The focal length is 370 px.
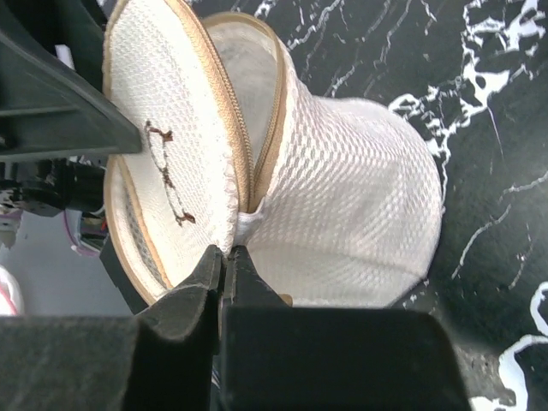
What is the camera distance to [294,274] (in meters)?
0.174

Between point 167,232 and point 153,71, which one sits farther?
point 167,232

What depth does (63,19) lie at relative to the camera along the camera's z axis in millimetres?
215

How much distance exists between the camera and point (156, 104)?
6.17 inches

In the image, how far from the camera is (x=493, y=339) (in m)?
0.221

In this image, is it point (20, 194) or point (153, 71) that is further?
point (20, 194)

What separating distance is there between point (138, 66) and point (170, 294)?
0.371 feet

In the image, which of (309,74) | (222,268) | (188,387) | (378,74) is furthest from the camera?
(309,74)

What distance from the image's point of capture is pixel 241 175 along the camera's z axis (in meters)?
0.126

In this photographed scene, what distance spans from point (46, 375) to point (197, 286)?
0.219ft

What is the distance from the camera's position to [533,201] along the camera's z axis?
0.722 ft

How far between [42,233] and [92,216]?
179 millimetres

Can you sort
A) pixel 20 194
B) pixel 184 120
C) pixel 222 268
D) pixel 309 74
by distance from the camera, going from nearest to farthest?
pixel 222 268 → pixel 184 120 → pixel 309 74 → pixel 20 194

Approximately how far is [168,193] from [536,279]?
205 millimetres

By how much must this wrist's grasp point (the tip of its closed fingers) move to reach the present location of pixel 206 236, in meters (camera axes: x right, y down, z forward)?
(-0.009, -0.006, 0.003)

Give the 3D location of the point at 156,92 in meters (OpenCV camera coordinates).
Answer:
(-0.050, -0.048, 0.153)

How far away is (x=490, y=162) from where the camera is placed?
0.774 ft

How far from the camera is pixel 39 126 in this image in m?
0.183

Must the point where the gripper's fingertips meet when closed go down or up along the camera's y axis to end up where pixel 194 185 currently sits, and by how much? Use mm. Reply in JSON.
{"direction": "up", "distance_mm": 27}

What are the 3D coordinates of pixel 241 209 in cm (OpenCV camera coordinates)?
(-1.1, 0.1, 13.0)

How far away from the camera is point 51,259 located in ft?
1.913

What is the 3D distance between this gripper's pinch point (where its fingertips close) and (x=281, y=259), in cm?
2.6

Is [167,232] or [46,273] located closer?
[167,232]

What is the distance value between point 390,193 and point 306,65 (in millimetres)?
185

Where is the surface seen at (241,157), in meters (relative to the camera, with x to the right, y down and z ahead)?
(-0.011, -0.016, 0.125)

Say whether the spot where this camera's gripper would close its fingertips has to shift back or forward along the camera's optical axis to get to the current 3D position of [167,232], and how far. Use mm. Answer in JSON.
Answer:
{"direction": "forward", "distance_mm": 42}
